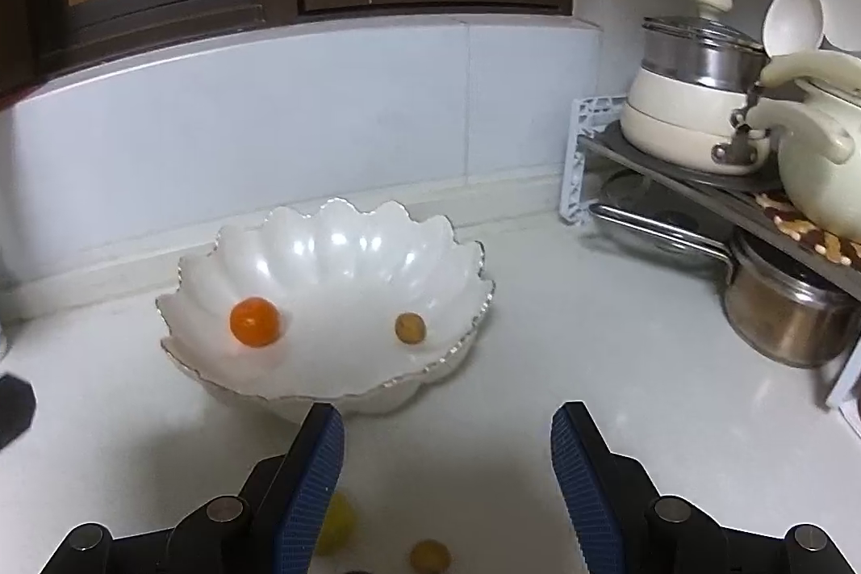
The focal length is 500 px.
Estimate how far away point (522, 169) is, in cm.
61.4
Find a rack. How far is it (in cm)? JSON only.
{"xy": [757, 220], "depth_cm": 36.6}
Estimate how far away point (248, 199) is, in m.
0.502
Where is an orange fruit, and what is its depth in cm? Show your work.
Pixel: (254, 321)
Opposite edges: (255, 297), (255, 348)
Apparent size = 348 - 297 = 51 px
Actual size ≈ 4.3 cm
Distance from the camera = focal length · actual size / apparent size = 500 · 4.3 / 51 = 42.2 cm
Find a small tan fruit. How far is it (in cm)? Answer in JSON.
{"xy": [411, 328], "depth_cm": 40.5}
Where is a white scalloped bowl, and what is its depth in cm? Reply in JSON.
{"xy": [246, 249], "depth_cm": 46.6}
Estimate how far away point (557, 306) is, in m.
0.475
